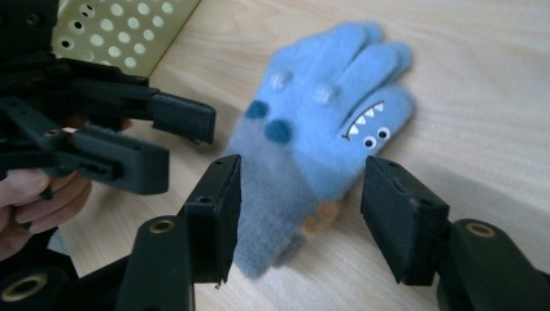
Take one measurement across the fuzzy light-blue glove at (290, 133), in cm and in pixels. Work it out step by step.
Physical span ≈ 6.9 cm
Endpoints: (251, 104), (354, 181)
Apparent span = √((354 − 251)² + (181 − 104)²) = 129 px
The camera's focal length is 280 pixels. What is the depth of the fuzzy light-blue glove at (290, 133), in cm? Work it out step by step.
Depth = focal length × physical span ÷ apparent span = 280 × 6.9 ÷ 129 = 15.0 cm
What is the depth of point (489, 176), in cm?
11.2
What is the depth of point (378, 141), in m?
0.132
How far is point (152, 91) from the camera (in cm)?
17.5
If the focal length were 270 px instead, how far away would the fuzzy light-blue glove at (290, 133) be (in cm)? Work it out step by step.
Depth = focal length × physical span ÷ apparent span = 270 × 6.9 ÷ 129 = 14.4 cm
